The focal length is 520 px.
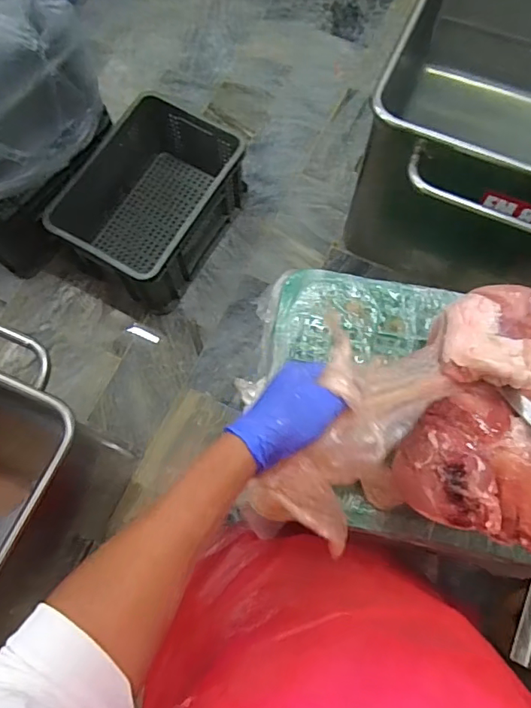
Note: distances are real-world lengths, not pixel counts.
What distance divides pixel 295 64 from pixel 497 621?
5.882ft

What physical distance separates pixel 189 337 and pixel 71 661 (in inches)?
47.31

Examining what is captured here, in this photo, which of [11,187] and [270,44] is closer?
[11,187]

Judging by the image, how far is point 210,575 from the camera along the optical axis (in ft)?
2.28

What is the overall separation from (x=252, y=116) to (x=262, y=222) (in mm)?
370

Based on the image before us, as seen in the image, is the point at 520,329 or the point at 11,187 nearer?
the point at 520,329

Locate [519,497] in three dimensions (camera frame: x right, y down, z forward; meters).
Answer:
(0.262, 0.148, 0.532)

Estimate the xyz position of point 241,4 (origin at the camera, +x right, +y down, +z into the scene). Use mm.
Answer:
(-85, -1213, 1788)

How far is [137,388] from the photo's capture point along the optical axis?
1484mm

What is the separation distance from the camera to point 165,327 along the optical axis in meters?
1.52

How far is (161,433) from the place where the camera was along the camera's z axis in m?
1.48

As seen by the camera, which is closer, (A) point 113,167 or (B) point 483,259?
(B) point 483,259

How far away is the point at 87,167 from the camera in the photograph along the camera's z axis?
1408 mm

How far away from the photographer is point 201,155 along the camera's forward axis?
5.252ft

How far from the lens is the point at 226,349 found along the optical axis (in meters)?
1.54

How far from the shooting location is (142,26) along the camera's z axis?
1.75m

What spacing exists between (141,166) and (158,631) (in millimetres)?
1489

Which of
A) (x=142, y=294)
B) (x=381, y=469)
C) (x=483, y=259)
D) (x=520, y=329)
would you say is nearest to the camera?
(x=520, y=329)

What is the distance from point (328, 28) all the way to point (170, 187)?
0.81 m

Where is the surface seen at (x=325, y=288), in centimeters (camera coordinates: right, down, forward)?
(8.9, -9.6, 76.5)

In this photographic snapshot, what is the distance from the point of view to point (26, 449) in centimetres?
154.1

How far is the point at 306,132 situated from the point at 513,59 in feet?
2.02

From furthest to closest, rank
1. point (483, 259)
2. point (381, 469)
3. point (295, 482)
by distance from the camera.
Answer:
point (483, 259), point (381, 469), point (295, 482)
